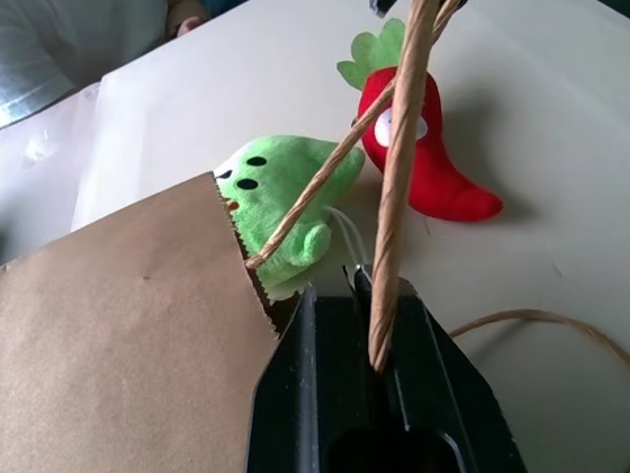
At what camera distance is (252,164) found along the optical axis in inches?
9.20

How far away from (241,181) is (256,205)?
0.053ft

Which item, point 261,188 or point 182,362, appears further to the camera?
point 261,188

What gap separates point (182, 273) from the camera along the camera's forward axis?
0.415ft

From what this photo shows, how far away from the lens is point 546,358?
17.4cm

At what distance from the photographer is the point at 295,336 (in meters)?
0.077

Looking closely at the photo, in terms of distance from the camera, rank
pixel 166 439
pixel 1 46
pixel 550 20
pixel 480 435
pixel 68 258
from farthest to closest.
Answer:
pixel 1 46 → pixel 550 20 → pixel 68 258 → pixel 166 439 → pixel 480 435

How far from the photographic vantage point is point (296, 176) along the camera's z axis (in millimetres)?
229

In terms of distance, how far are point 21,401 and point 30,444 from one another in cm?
1.2

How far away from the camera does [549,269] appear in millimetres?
198

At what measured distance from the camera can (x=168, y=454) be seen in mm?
99

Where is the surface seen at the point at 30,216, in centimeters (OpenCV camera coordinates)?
(-21.9, -1.5, 39.6)

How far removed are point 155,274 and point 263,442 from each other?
3.09 inches

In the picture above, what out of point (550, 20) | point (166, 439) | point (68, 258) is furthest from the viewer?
point (550, 20)

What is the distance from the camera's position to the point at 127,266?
13.4 cm

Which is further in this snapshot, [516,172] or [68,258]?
[516,172]

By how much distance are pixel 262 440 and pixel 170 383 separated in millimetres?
54

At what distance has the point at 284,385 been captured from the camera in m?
0.066

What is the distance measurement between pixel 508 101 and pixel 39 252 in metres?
0.233

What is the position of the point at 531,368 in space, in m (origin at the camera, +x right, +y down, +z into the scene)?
(0.073, 0.045, 0.173)

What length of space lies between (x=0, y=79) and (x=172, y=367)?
26.39 inches

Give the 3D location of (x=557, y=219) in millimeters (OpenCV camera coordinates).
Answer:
(99, -7, 213)
